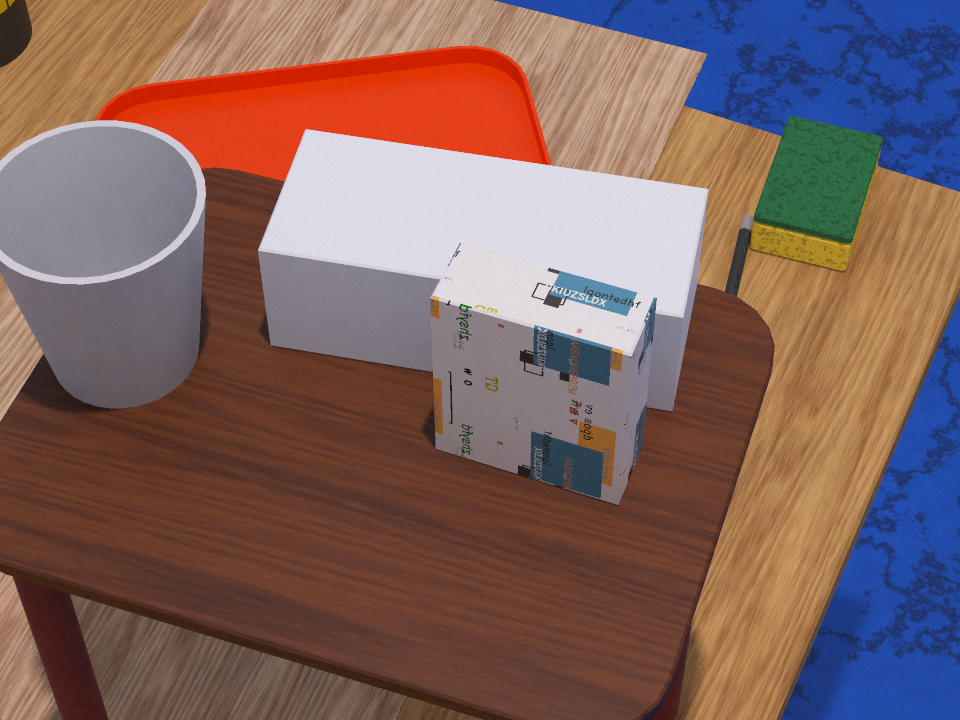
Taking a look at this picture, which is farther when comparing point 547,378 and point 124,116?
point 124,116

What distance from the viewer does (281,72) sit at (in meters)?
1.239

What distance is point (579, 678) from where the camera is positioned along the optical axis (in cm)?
64.1

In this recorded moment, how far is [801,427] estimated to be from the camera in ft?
3.523

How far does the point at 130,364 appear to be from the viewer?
0.690 m

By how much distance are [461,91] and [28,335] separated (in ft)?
1.047

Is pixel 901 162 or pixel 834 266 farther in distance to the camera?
pixel 901 162

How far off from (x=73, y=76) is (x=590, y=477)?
0.693 metres

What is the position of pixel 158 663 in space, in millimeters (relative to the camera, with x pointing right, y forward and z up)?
(-162, 979, -153)

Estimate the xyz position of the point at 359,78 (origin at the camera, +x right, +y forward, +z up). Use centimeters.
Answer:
(-7.8, 125.0, 18.1)

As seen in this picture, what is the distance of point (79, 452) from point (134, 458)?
2.0 cm

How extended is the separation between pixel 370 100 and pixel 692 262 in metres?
0.585

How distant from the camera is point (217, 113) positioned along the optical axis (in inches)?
48.43

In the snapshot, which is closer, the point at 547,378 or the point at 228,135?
the point at 547,378

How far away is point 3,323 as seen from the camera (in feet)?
3.685

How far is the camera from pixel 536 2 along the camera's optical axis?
2.534 meters

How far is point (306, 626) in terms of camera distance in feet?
2.146
